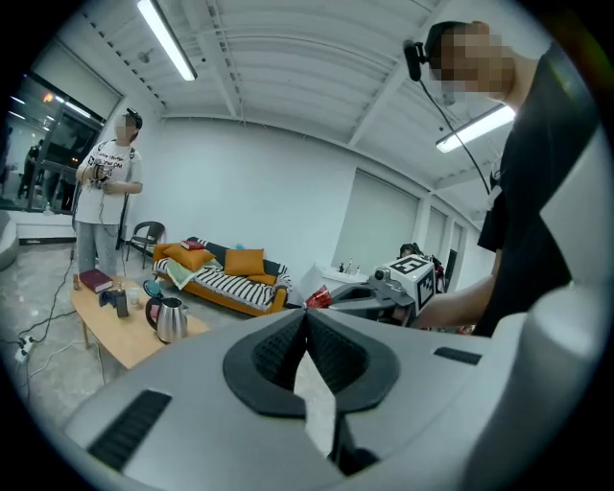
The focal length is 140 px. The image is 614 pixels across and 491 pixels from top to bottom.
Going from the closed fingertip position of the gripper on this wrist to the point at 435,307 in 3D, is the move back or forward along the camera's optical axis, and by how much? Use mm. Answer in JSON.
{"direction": "forward", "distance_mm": 100}

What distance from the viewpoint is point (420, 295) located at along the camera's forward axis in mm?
179

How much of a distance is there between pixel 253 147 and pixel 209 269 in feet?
6.366

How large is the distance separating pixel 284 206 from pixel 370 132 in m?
1.727

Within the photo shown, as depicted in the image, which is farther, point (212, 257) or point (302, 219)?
point (302, 219)

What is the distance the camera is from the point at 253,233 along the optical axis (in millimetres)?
2047

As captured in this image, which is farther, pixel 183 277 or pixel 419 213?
pixel 419 213

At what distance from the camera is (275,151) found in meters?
2.029

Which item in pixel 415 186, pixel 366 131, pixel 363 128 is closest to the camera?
pixel 363 128

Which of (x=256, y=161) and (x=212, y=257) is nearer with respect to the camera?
(x=212, y=257)

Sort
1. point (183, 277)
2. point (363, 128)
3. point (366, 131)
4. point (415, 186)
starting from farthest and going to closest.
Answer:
point (415, 186) → point (366, 131) → point (363, 128) → point (183, 277)

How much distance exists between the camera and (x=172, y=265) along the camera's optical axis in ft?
4.301

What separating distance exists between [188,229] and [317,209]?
205.9cm

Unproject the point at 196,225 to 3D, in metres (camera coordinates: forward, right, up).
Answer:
(1.939, -1.712, 0.265)

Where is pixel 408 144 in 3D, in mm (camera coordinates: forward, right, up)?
(1668, 1547, 1494)

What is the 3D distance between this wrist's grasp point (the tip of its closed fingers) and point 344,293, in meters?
0.136

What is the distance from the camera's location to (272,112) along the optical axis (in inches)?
71.06

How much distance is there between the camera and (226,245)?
6.588 feet

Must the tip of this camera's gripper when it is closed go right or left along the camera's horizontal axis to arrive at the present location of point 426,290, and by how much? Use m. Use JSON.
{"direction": "right", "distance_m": 0.182}

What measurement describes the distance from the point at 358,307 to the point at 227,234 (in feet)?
7.257

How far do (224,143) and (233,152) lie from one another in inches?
11.37

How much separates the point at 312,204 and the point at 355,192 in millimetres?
807

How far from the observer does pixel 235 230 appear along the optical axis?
79.33 inches

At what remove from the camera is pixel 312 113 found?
1.706m

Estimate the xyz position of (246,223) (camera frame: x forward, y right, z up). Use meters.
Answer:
(2.029, -0.879, 0.278)

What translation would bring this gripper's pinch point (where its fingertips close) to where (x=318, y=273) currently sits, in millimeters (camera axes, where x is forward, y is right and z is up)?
(1703, 158, -343)

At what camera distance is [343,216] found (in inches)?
85.94
